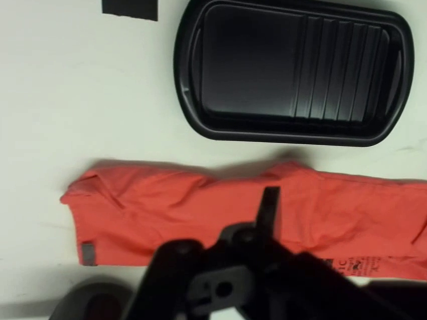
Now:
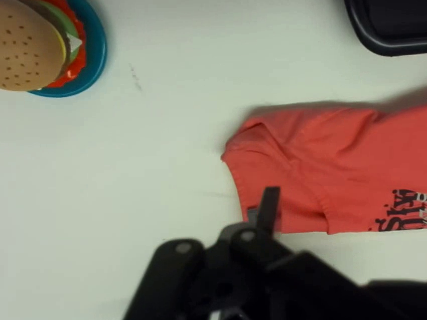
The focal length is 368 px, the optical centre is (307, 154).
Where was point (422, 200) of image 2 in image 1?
hidden
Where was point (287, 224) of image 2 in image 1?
[120, 258]
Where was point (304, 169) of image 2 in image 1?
[136, 216]
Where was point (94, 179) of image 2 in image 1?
out of view
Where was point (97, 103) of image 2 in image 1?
out of view
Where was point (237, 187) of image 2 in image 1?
[74, 223]
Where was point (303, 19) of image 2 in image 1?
[148, 97]
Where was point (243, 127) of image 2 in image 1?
[84, 175]
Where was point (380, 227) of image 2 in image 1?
hidden
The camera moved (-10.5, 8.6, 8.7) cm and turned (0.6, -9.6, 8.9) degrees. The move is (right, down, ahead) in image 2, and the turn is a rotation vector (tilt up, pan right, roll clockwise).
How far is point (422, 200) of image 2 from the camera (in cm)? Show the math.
Same point in image 1: hidden, so can't triangulate
Estimated depth: about 40.1 cm
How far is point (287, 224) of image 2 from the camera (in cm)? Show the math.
Same point in image 1: (120, 258)
Lens distortion: small
With the camera's turn undone = (120, 258) rotated by (-0.6, 9.6, -8.9) degrees = (208, 277)
Shift in x = 208 - 287 = -79 px
Pixels from centre = 208 - 307 = -99 px
Depth = (focal length * move right - pixels from centre * move ahead) / shift = (368 * (-10.5) - (-99) * 8.7) / (-79) = (-3864 - (-861.3)) / (-79) = -3002.7 / (-79) = 38.0 cm
